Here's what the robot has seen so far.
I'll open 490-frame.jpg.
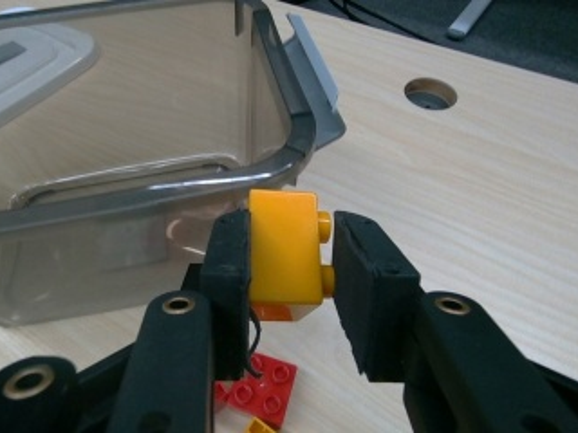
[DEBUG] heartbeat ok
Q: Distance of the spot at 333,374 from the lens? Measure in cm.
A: 23.8 cm.
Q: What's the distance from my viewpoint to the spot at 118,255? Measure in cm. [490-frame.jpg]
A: 18.6 cm.
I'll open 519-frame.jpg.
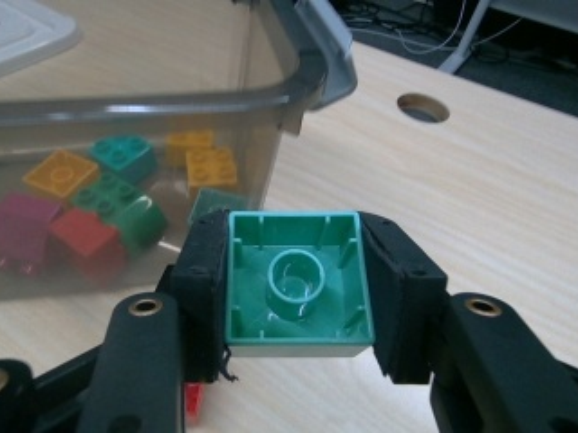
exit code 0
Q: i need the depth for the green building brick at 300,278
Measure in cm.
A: 9.6 cm.
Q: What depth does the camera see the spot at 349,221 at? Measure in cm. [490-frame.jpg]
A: 9.8 cm.
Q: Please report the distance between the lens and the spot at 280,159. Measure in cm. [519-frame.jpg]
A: 30.6 cm.
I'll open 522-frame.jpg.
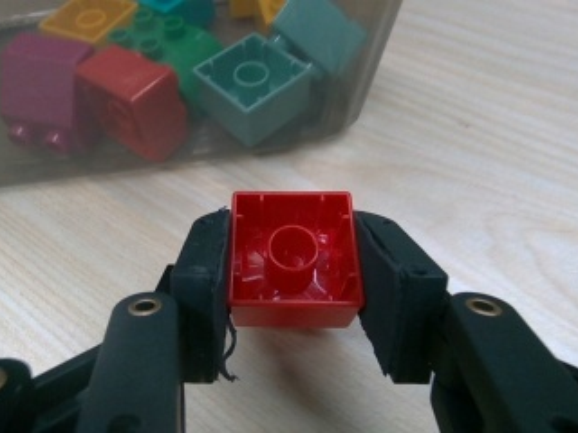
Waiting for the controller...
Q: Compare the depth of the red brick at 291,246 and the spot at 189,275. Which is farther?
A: The red brick at 291,246.
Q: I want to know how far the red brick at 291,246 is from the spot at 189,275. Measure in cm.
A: 2.8 cm.
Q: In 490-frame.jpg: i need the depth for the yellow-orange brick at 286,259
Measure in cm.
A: 10.2 cm.
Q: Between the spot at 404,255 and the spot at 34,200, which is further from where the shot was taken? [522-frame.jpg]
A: The spot at 34,200.
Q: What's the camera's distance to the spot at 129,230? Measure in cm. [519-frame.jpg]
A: 17.1 cm.
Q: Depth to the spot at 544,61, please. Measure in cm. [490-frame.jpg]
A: 151.1 cm.
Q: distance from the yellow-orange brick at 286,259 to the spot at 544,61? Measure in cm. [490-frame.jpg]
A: 178.8 cm.
